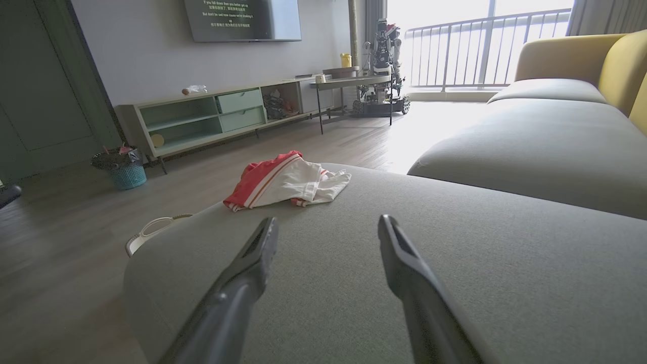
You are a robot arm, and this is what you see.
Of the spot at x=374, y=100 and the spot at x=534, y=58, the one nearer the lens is the spot at x=534, y=58.
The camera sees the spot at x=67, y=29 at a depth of 165cm.
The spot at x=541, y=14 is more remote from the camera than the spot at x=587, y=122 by 185cm.
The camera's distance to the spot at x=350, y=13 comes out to 316cm.
